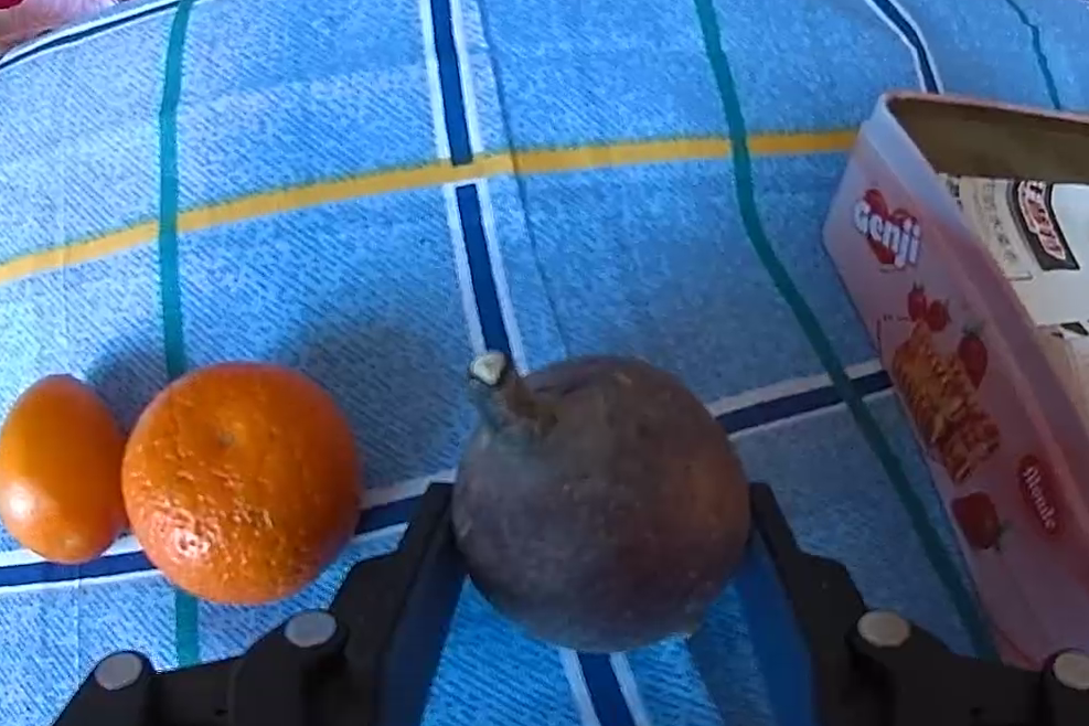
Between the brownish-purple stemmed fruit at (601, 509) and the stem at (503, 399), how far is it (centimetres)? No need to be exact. Approximately 2 centimetres.
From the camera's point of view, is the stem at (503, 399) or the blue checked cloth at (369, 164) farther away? The blue checked cloth sits farther back.
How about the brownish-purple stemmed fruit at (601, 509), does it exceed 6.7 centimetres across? no
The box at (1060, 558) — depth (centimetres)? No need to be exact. Approximately 10 centimetres.
